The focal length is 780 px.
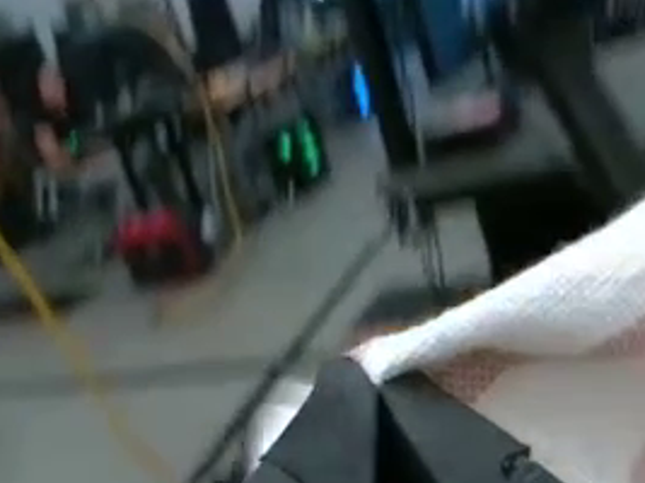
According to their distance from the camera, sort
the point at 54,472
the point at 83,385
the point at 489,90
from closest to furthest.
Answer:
1. the point at 489,90
2. the point at 54,472
3. the point at 83,385

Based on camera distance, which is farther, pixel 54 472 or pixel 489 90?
pixel 54 472

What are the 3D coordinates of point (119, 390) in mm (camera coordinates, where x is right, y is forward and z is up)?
(-935, 3563, -684)

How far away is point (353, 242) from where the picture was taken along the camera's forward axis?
4.37 m

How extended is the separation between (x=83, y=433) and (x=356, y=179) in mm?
2698

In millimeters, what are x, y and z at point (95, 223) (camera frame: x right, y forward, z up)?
(-1416, 4857, 111)

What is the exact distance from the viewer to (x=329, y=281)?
3.95 metres

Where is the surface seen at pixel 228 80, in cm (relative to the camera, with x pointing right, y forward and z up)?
(-57.8, 480.5, 97.7)

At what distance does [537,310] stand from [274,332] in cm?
351.8

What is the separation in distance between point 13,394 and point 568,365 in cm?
416.6

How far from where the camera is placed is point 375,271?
390.9 cm

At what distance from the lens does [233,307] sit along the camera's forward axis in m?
4.03

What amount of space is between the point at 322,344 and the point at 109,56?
2.36 m

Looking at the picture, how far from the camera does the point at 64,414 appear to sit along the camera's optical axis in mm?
3486

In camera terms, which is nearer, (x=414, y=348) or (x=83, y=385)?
(x=414, y=348)

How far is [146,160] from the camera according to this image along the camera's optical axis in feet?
15.78

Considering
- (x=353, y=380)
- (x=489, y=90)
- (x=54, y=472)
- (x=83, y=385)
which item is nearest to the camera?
(x=353, y=380)

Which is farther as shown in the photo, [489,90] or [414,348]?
[489,90]

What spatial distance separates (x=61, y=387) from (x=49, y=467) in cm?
77.5

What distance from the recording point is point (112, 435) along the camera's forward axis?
313.3 cm

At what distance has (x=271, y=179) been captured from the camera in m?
5.10

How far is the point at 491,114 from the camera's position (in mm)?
1114
